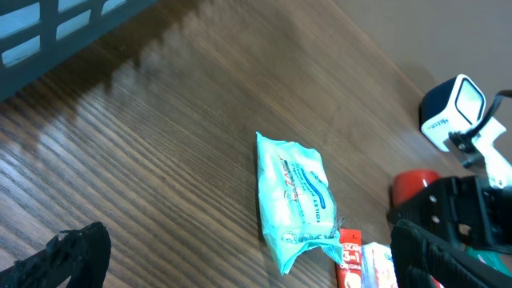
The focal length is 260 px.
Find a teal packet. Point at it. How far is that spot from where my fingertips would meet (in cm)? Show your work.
Where the fingertips would meet: at (254, 236), depth ≈ 9.5 cm
Teal packet: at (301, 225), depth ≈ 20.0 cm
Ahead = object depth - fingertip depth = 20.0 - 9.5 = 10.5 cm
Right of the fingertips ≈ 3.5 cm
Down from the fingertips ≈ 2.8 cm
Straight-line distance = sqrt(ahead^2 + right^2 + down^2) = sqrt(10.5^2 + 3.5^2 + 2.8^2) = 11.4 cm
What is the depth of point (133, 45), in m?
0.232
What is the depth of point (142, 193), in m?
0.185
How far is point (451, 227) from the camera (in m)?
0.248
